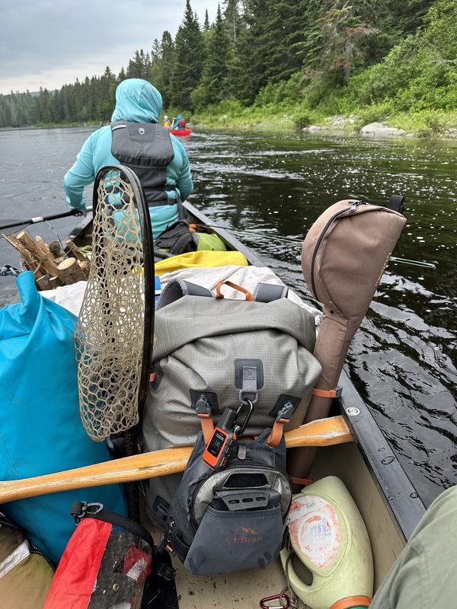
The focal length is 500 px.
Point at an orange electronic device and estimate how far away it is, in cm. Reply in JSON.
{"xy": [225, 437], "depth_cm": 85.1}
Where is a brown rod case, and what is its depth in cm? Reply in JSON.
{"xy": [341, 291], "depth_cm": 100.1}
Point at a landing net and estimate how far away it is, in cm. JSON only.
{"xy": [113, 311], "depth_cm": 87.7}
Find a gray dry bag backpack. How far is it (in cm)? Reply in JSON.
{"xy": [225, 368], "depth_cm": 88.4}
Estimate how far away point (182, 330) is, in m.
0.935
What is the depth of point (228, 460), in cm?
87.5
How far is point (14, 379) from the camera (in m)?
0.869
